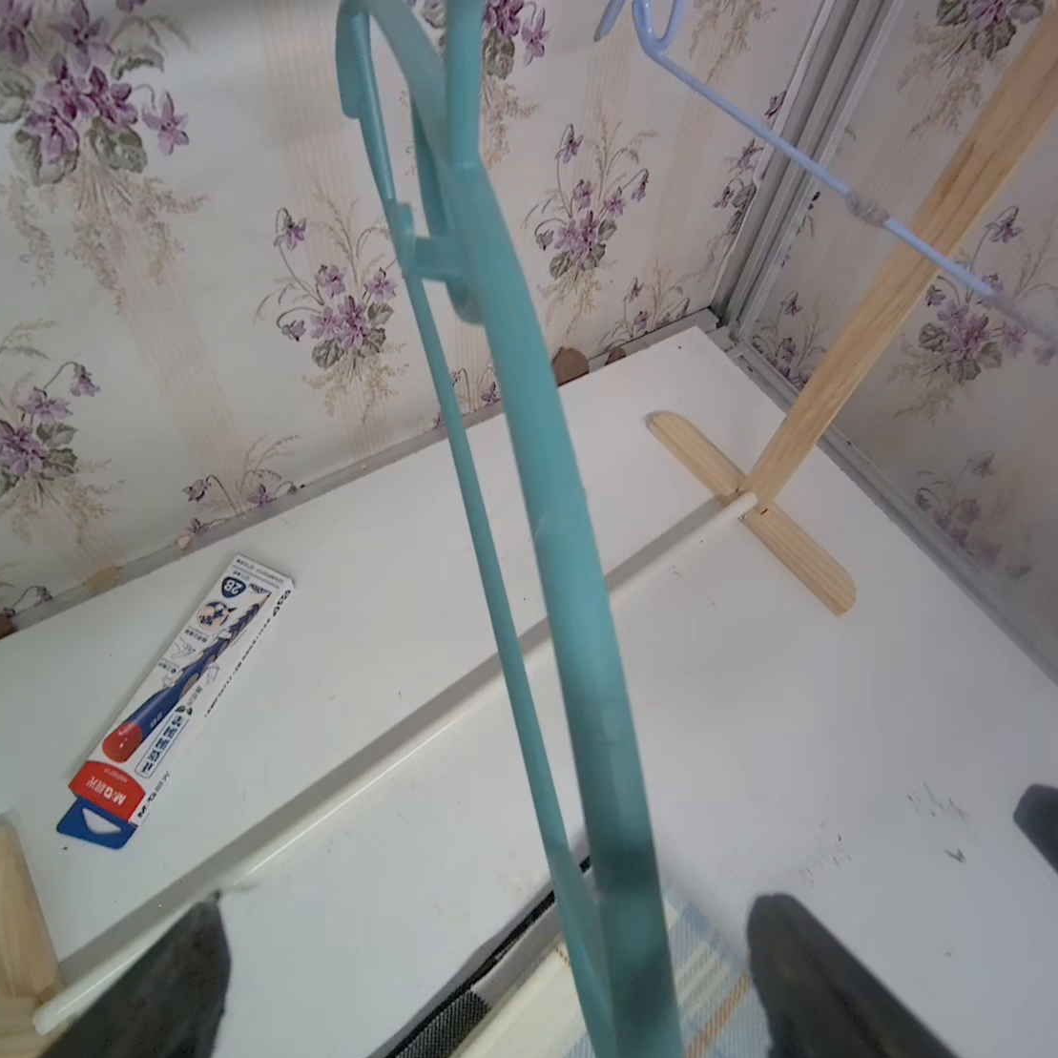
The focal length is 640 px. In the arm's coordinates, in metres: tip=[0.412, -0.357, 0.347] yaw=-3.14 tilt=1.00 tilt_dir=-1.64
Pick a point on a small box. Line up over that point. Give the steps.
Small box: pixel (117, 784)
Where the gripper would land: (433, 959)
Offset right in the image ≈ -0.204 m
Offset up in the image ≈ 0.089 m
Image right, in the arm's axes = (cos(yaw), sin(yaw)) = (cos(-3.14), sin(-3.14)) = (-1.000, -0.002)
Image up, in the arm's axes = (-sin(yaw), cos(yaw)) = (0.002, -1.000)
Move = offset right × image right + offset up × image up = -0.204 × (-1.000, -0.002) + 0.089 × (0.002, -1.000) = (0.204, -0.089) m
New position = tip + move = (0.412, -0.357) + (0.204, -0.089) = (0.616, -0.446) m
Length of the move = √(0.204² + (-0.089)²) = 0.223 m
Lined up before the move (within 0.02 m)? 0.223 ≥ 0.02, so no
